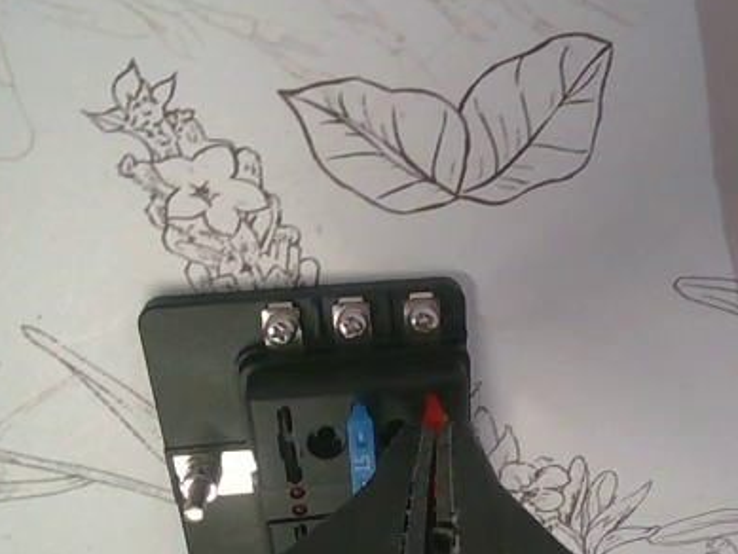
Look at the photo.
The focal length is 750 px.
the spot at pixel x=405, y=27 depth (from camera) = 14.8 centimeters
Euclidean the spot at pixel x=395, y=109–the spot at pixel x=492, y=518 = 9.1 centimeters
the spot at pixel x=492, y=518 camera distance = 9.0 centimeters
